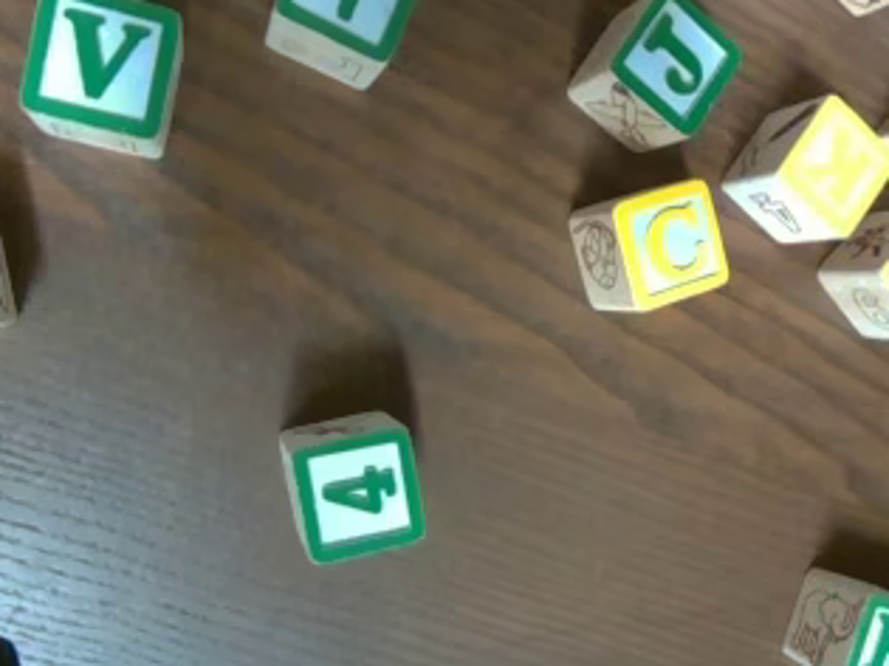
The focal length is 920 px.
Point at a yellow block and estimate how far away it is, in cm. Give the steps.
Location: (670, 238)
Edge pixels: (657, 189), (685, 298)
Span in pixels = sqrt((685 - 657)^2 + (298 - 189)^2) = 113 px
Actual span ≈ 3.0 cm
Distance from the camera = focal length * actual span / span in pixels = 920 * 3.0 / 113 = 24.4 cm
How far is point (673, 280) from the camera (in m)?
0.248
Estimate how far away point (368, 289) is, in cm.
25.6
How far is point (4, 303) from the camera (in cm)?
21.9
